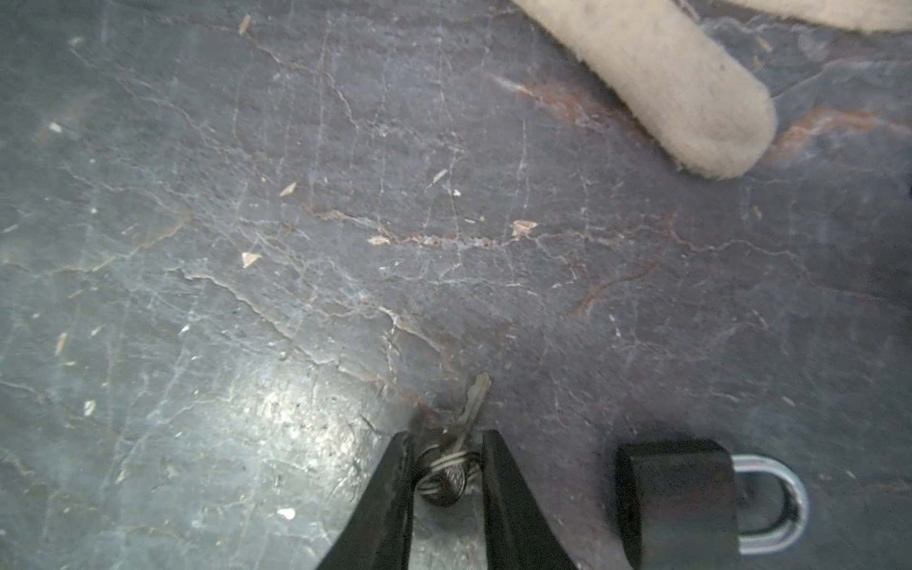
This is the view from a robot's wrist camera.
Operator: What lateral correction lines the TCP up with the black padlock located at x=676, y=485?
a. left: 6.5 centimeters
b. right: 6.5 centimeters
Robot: b. right: 6.5 centimeters
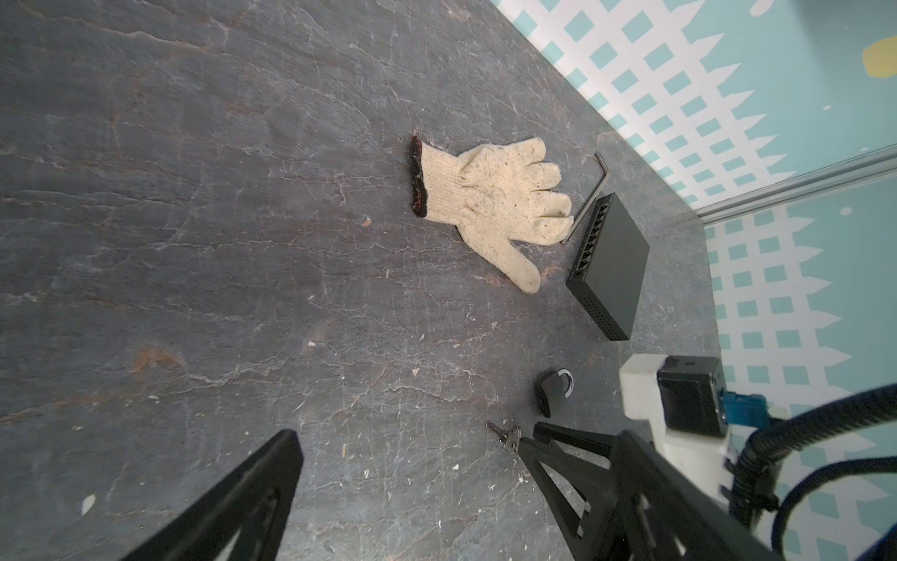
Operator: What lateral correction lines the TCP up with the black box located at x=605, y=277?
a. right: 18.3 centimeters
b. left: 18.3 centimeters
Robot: a. right: 18.3 centimeters
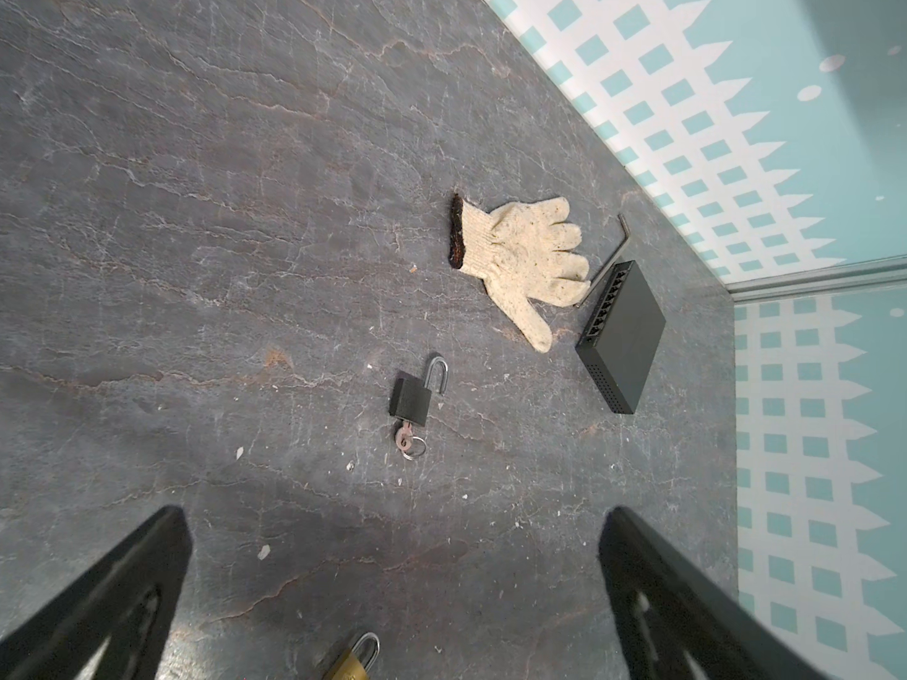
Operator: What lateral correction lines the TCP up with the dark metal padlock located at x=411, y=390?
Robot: Right: 1.9 centimeters.
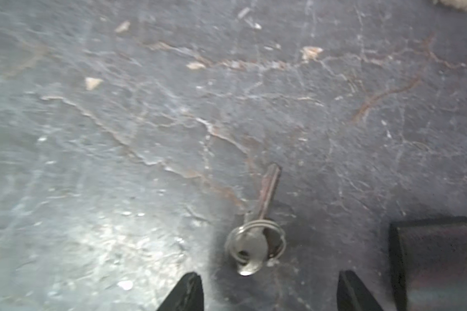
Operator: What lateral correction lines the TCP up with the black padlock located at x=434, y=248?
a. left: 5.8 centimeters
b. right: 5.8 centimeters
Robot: b. right: 5.8 centimeters
